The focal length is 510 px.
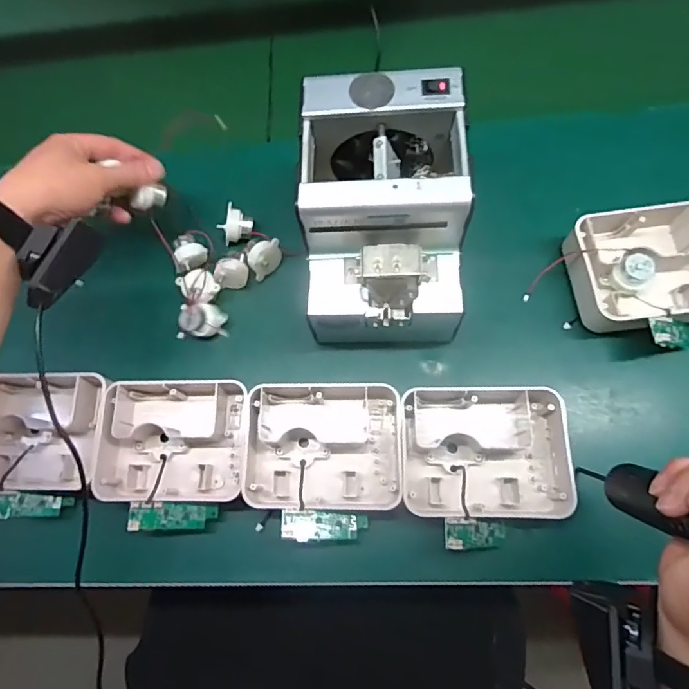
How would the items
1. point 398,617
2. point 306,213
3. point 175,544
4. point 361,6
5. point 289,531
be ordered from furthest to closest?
point 361,6 > point 398,617 > point 175,544 > point 289,531 > point 306,213

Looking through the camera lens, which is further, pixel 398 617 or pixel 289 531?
pixel 398 617

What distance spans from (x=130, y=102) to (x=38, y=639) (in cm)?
118.6

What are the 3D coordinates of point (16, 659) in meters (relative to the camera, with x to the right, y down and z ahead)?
(-0.722, 0.689, 1.127)

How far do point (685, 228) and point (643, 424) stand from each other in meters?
0.18

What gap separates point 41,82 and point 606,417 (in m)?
0.78

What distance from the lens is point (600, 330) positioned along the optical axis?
0.46 m

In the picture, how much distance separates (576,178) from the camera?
1.645 ft

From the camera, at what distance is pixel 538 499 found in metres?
0.43

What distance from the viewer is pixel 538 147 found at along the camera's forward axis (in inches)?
20.34

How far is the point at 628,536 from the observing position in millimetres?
395

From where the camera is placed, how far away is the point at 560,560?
16.39 inches

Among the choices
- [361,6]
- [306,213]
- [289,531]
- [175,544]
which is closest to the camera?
[306,213]

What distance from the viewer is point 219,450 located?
0.46m

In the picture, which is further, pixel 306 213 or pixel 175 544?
pixel 175 544

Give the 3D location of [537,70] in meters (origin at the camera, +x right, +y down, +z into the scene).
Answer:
(0.208, -0.298, 0.554)

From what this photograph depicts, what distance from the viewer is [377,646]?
492mm

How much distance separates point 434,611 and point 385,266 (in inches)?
13.38

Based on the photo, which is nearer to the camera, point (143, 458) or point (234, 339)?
point (143, 458)

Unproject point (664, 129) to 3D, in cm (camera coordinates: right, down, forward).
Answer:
(31.4, -21.3, 51.3)

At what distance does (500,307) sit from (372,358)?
0.13 m

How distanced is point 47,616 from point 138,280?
1.03 metres

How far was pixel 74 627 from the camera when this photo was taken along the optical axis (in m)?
1.21
